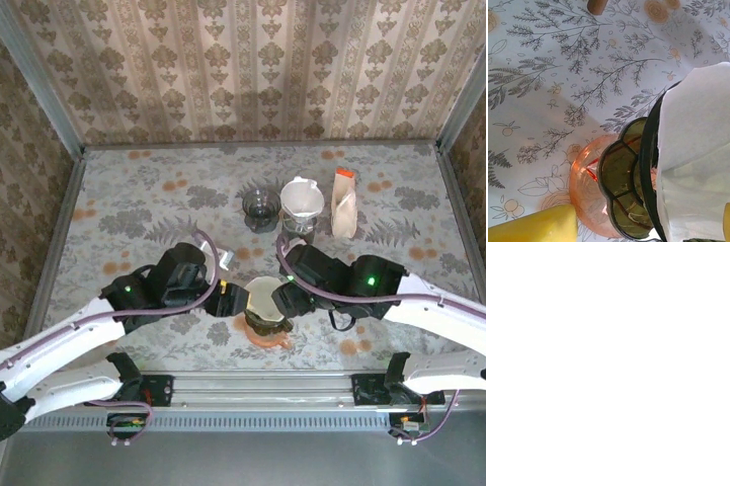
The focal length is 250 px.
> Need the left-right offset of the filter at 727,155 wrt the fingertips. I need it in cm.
5.3 to the right
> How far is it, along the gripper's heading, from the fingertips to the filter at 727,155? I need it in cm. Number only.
7.3
